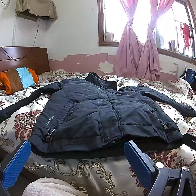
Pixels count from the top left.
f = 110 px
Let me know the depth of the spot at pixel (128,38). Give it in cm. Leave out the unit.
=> 141.2
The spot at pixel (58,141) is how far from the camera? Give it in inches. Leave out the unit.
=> 10.7
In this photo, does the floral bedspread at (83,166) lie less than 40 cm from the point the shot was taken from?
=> yes
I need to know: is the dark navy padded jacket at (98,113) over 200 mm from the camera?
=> yes
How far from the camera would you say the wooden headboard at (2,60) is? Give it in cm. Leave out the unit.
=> 85.3
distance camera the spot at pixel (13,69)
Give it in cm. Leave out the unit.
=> 94.8
